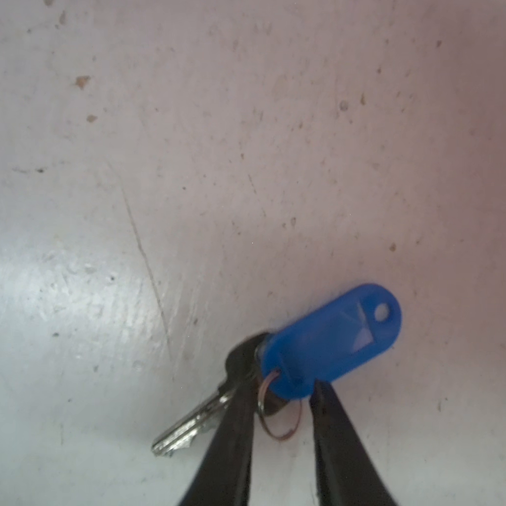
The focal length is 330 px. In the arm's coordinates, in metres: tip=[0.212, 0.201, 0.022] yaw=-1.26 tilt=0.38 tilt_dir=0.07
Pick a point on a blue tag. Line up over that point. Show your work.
Blue tag: at (337, 342)
Where the gripper would land: (273, 382)
Error right in the picture ≈ 0.020 m
Error up in the picture ≈ 0.010 m
Picture right, in the arm's axes = (cos(yaw), sin(yaw)) = (cos(-1.26), sin(-1.26)) = (0.306, -0.952)
Picture up, in the arm's axes = (-sin(yaw), cos(yaw)) = (0.952, 0.306)
Move = error right × picture right + error up × picture up = 0.020 × (0.306, -0.952) + 0.010 × (0.952, 0.306) = (0.016, -0.016) m
Goal = tip + move = (0.212, 0.201) + (0.016, -0.016) = (0.228, 0.185) m
Distance to move = √(0.016² + (-0.016)²) = 0.023 m
Lined up already (within 0.02 m)? 0.023 ≥ 0.02, so no
